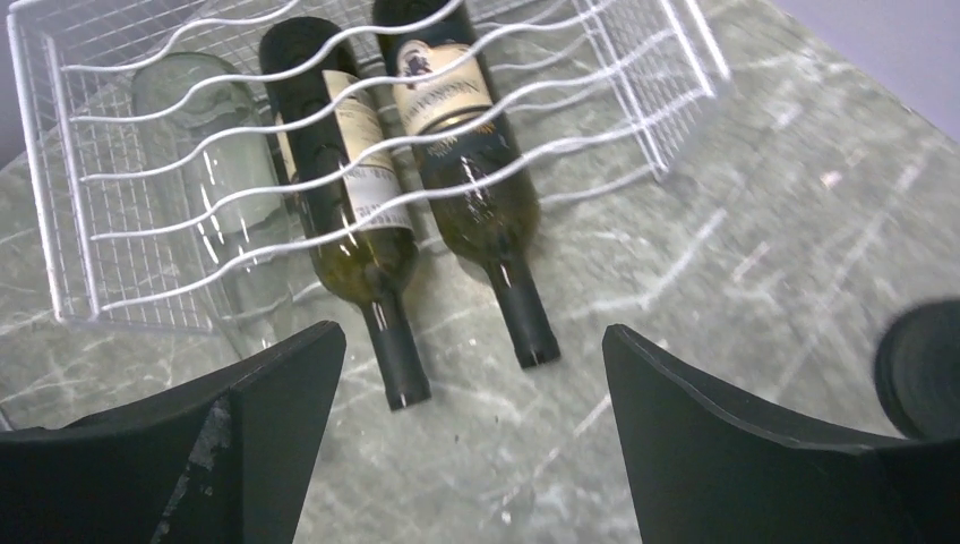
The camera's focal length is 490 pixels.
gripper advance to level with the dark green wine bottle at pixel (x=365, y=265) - 132mm
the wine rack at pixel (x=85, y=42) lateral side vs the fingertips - Left
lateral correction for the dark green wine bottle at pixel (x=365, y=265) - Left
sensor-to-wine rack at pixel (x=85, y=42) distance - 318mm
